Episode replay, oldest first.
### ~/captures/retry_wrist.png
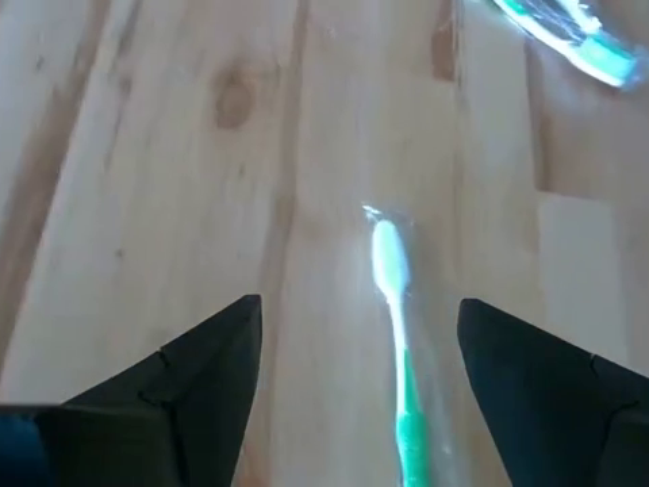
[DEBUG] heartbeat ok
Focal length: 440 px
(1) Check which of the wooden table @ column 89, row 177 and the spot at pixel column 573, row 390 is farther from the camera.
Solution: wooden table @ column 89, row 177
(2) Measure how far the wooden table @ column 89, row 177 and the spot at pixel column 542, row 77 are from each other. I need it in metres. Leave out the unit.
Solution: 0.242
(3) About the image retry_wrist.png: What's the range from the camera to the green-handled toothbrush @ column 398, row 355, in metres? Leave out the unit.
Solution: 0.183
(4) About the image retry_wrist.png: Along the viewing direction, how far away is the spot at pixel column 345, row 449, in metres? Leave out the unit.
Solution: 0.170
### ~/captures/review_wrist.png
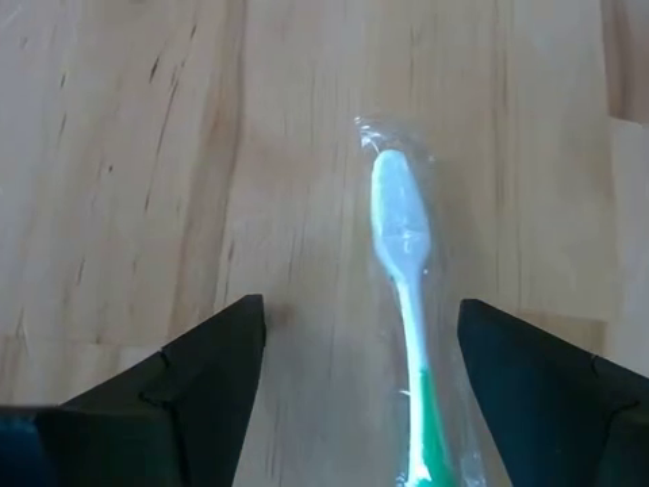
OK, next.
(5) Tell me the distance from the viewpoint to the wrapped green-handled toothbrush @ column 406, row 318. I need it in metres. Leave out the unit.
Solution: 0.111
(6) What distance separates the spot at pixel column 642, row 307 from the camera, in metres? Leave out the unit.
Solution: 0.135
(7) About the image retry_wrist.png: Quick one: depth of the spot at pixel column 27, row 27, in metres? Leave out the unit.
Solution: 0.197
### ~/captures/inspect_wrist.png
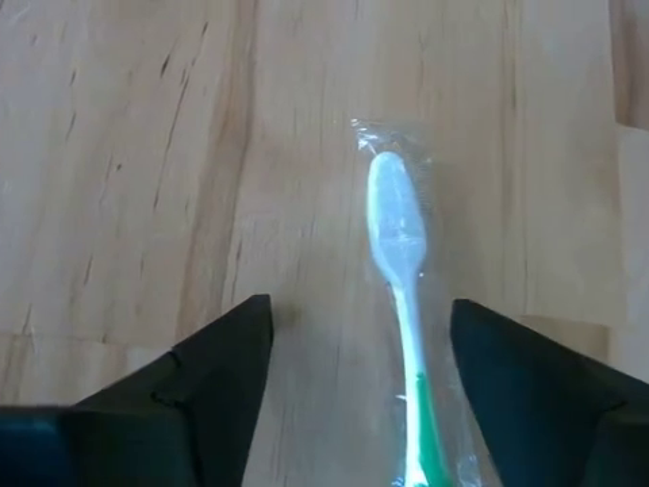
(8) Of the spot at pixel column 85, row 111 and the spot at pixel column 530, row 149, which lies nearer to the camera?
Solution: spot at pixel column 85, row 111
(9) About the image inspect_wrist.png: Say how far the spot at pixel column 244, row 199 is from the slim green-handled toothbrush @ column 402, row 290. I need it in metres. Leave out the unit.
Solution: 0.045
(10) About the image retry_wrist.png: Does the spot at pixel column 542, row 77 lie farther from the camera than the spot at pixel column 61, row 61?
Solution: yes
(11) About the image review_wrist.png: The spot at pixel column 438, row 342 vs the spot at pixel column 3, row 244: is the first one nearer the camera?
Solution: no
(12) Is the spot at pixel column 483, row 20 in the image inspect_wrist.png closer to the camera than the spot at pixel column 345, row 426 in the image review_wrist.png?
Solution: no
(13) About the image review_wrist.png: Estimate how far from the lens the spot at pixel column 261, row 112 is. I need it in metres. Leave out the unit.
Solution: 0.117
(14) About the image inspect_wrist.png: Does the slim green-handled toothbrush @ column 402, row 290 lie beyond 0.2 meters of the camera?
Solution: no
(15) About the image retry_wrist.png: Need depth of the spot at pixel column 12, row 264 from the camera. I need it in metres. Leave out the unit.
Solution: 0.166
